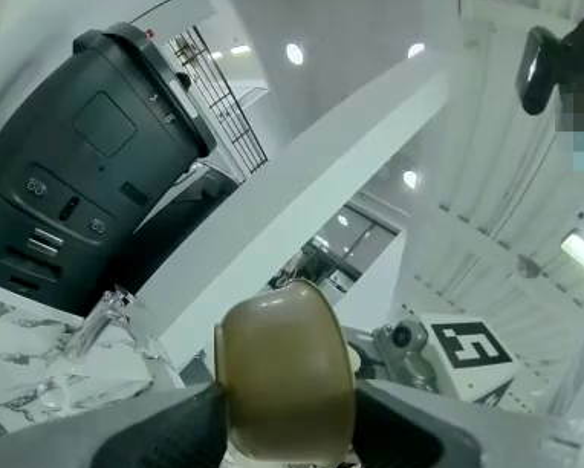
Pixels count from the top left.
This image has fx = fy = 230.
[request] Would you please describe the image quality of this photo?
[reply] The photo is a little soft and has a wide-angle, curved distortion with a cool greenish tint.
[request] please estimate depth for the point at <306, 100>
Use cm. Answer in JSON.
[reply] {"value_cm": 466.3}
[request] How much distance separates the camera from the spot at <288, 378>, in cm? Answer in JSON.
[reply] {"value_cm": 9.4}
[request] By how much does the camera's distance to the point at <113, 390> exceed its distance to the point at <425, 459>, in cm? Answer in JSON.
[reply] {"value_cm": 28.0}
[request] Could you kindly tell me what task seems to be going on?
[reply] A gripper seems to be holding a cup-like object near a dark machine, perhaps to move or place it.
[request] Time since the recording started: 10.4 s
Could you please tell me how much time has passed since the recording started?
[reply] 10.4 seconds have passed since the recording started.
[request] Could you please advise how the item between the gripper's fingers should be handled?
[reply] Grip gently and keep it steady.
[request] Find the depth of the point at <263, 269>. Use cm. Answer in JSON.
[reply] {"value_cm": 74.9}
